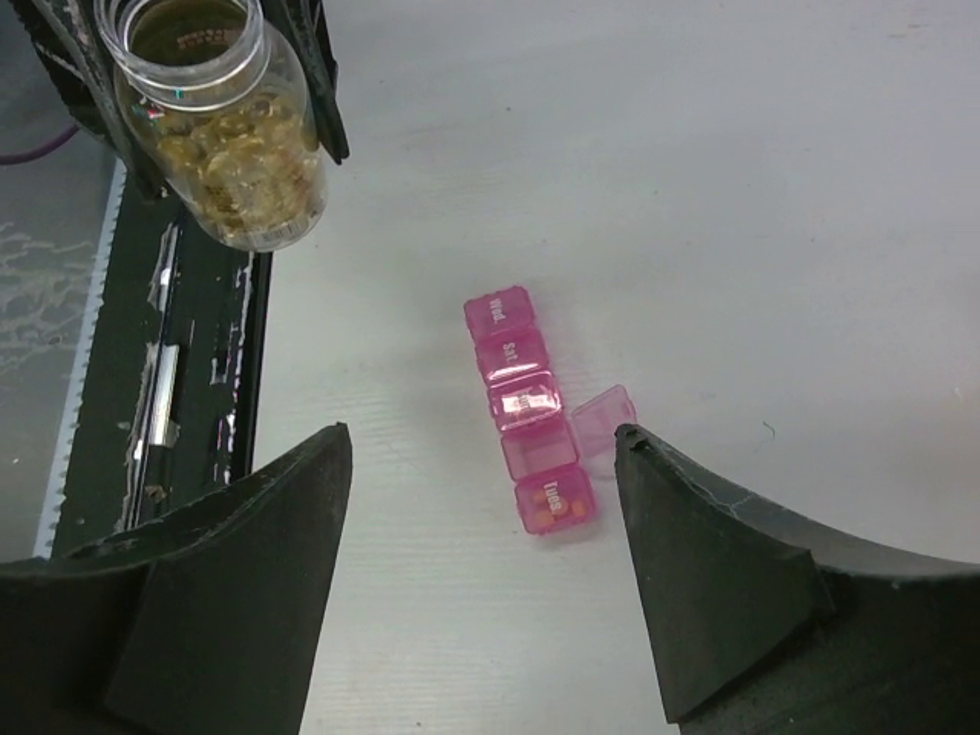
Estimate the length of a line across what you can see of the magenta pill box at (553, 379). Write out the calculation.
Real size: about 13.2 cm
Edges: (529, 296), (593, 518)
Size in pixels = sqrt((593 - 529)^2 + (518 - 296)^2) = 231 px
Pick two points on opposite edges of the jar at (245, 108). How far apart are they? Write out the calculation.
Real size: about 4.9 cm
Edges: (137, 138), (308, 92)
Size in pixels = sqrt((308 - 137)^2 + (138 - 92)^2) = 177 px
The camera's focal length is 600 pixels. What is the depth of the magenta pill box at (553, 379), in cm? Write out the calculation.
Depth = focal length * real size / size in pixels = 600 * 13.2 / 231 = 34.3 cm
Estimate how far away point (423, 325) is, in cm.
38.3
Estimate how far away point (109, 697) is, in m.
0.06
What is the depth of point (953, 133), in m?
0.37
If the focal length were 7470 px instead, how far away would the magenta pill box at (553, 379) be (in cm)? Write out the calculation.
Depth = focal length * real size / size in pixels = 7470 * 13.2 / 231 = 426.9 cm
